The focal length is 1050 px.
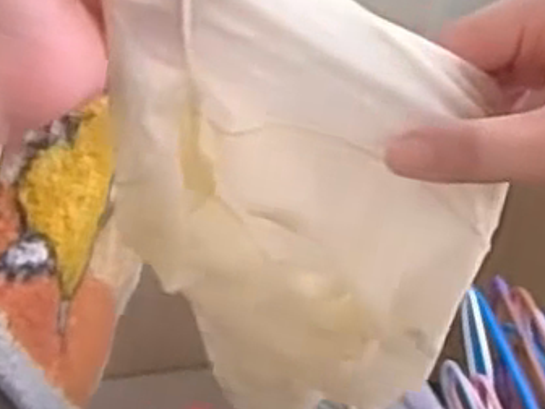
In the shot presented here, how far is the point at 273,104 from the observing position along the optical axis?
0.35m

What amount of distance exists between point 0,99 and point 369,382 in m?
0.31

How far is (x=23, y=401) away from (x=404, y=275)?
1.288 ft

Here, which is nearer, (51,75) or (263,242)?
(51,75)

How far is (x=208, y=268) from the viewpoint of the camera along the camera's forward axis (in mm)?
425

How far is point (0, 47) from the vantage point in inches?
11.50

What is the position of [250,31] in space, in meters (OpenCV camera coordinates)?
(-0.007, -0.055, 0.337)

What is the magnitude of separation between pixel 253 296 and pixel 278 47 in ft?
0.46

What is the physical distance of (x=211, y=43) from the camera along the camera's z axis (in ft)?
1.09

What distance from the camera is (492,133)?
34.9 cm

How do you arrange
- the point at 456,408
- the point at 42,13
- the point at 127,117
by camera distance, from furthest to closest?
the point at 456,408 → the point at 127,117 → the point at 42,13

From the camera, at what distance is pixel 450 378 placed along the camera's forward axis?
1.989 feet

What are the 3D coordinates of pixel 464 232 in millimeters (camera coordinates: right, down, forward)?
(76, 11, 424)

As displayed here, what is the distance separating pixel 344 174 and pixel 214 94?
2.46 inches

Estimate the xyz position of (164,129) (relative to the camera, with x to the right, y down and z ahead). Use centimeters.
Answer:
(-3.6, -2.5, 34.5)

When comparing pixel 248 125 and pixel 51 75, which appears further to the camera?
pixel 248 125

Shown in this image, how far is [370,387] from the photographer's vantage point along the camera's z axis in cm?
55.8

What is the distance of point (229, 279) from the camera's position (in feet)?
1.43

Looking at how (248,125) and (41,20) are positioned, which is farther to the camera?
(248,125)

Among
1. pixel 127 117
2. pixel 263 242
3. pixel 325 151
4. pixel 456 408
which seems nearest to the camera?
pixel 127 117

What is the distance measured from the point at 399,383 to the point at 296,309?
0.11 metres

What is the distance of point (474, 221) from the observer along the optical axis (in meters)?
0.42
